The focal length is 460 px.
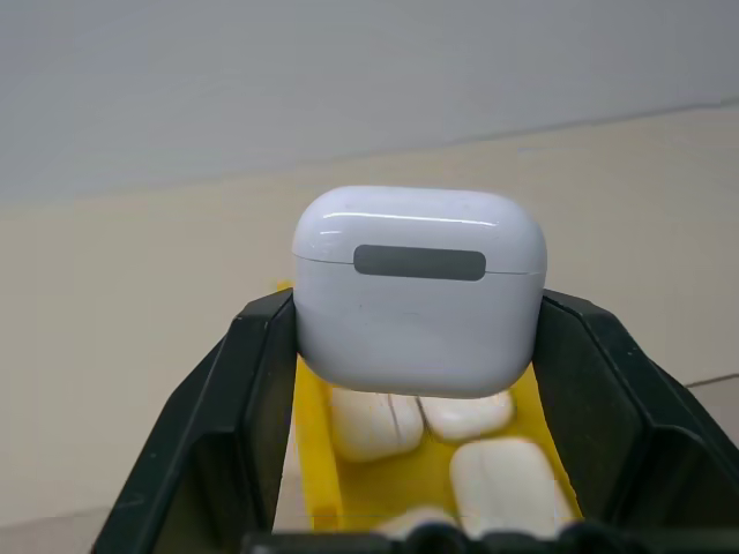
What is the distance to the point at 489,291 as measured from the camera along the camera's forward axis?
83 millimetres

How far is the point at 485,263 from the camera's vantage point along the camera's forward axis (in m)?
0.08

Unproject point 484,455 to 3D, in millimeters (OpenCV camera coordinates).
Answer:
(51, 79, 203)

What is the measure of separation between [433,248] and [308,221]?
0.079 ft

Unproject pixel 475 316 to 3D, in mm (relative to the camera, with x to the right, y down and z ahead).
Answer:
(19, 7, 85)

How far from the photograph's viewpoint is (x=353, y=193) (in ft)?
0.29

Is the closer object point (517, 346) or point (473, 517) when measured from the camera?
point (517, 346)

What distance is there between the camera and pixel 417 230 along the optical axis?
0.08m

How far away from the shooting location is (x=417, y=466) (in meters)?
0.22

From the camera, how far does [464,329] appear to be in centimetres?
8.5

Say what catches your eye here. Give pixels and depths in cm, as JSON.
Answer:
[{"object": "glossy white rounded case", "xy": [418, 287], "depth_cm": 8.4}]

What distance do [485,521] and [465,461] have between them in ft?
0.09

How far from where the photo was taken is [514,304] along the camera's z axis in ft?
0.28

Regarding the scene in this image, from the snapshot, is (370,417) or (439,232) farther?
(370,417)

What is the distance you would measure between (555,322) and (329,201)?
4.9cm

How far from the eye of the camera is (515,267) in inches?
3.22

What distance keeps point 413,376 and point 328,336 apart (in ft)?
0.06

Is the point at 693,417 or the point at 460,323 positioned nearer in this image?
the point at 693,417
